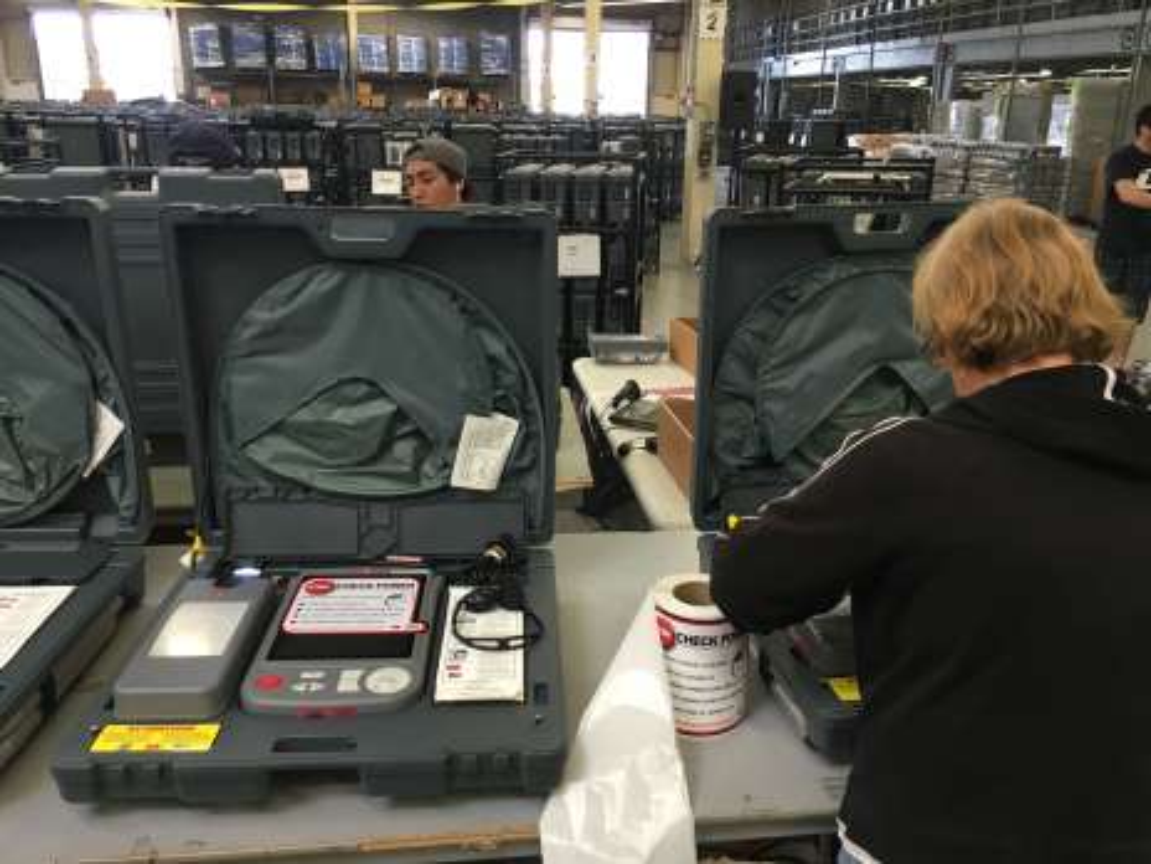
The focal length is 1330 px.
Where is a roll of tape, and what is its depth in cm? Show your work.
Location: (700, 656)
Edges: (680, 574), (718, 733)
Size in pixels = sqrt((718 - 680)^2 + (733 - 574)^2) = 163 px
Actual size ≈ 19.7 cm
Distance = focal length * actual size / size in pixels = 1330 * 19.7 / 163 = 160.7 cm
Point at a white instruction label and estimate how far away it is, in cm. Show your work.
Location: (355, 607)
Edges: (288, 609), (417, 604)
Size in pixels = sqrt((417 - 288)^2 + (609 - 604)^2) = 129 px
Actual size ≈ 16.2 cm
Distance = focal length * actual size / size in pixels = 1330 * 16.2 / 129 = 167.0 cm
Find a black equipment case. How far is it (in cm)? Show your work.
Location: (341, 505)
Edges: (331, 768), (385, 212)
Size in pixels = sqrt((385 - 331)^2 + (768 - 212)^2) = 559 px
Actual size ≈ 77.3 cm
Distance = focal length * actual size / size in pixels = 1330 * 77.3 / 559 = 183.9 cm
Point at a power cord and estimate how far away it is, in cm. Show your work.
Location: (497, 594)
Edges: (492, 542), (499, 649)
Size in pixels = sqrt((499 - 492)^2 + (649 - 542)^2) = 107 px
Actual size ≈ 14.2 cm
Distance = focal length * actual size / size in pixels = 1330 * 14.2 / 107 = 176.5 cm
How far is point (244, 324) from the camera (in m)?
1.840
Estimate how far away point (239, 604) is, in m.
1.664
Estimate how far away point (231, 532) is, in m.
1.840
